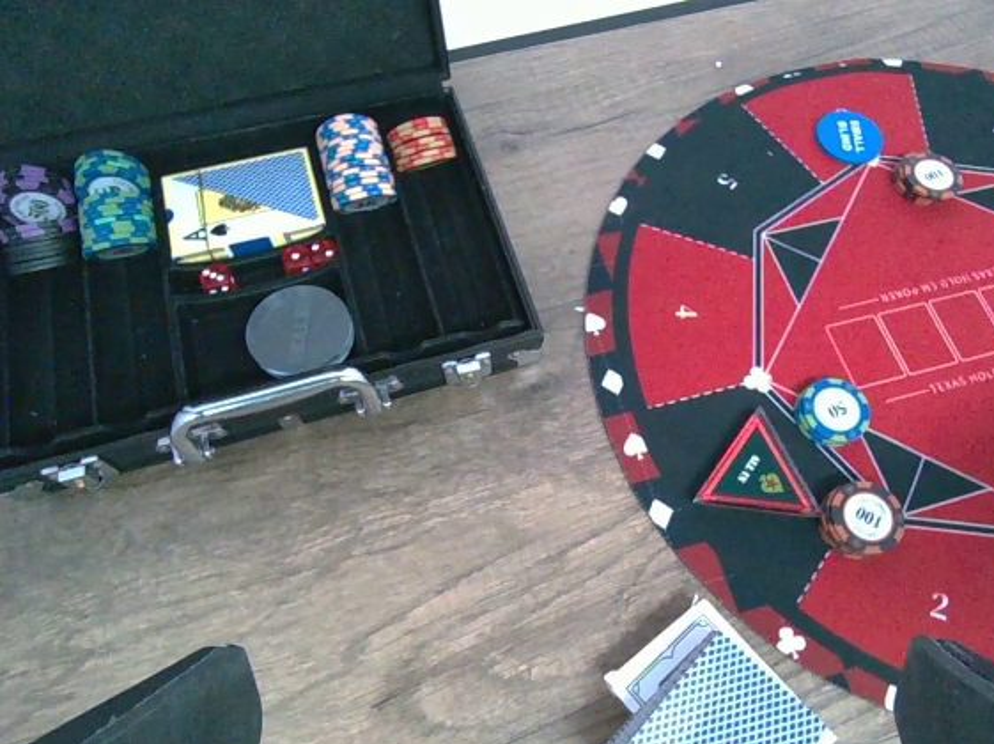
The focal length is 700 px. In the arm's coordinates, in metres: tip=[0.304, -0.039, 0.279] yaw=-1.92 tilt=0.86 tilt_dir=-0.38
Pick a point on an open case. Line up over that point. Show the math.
Open case: at (107, 443)
Where the gripper would land: (557, 730)
Gap right in the image ≈ -0.232 m
Gap up in the image ≈ 0.135 m
Image right, in the arm's axes = (cos(yaw), sin(yaw)) = (cos(-1.92), sin(-1.92)) = (-0.342, -0.940)
Image up, in the arm's axes = (-sin(yaw), cos(yaw)) = (0.940, -0.342)
Move = gap right × image right + gap up × image up = -0.232 × (-0.342, -0.940) + 0.135 × (0.940, -0.342) = (0.206, 0.172) m
Target = tip + move = (0.304, -0.039) + (0.206, 0.172) = (0.510, 0.133) m
Length of the move = √(0.206² + 0.172²) = 0.268 m
Lined up to begin with (within 0.02 m)? 0.268 ≥ 0.02, so no
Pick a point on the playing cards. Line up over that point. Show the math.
Playing cards: at (718, 743)
Where the gripper would land: (557, 730)
Gap right in the image ≈ 0.070 m
Gap up in the image ≈ -0.006 m
Image right, in the arm's axes = (cos(yaw), sin(yaw)) = (cos(-1.92), sin(-1.92)) = (-0.342, -0.940)
Image up, in the arm's axes = (-sin(yaw), cos(yaw)) = (0.940, -0.342)
Move = gap right × image right + gap up × image up = 0.070 × (-0.342, -0.940) + (-0.006) × (0.940, -0.342) = (-0.030, -0.064) m
Target = tip + move = (0.304, -0.039) + (-0.030, -0.064) = (0.274, -0.103) m
Length of the move = √((-0.030)² + (-0.064)²) = 0.071 m
Lined up to begin with (within 0.02 m)? 0.071 ≥ 0.02, so no
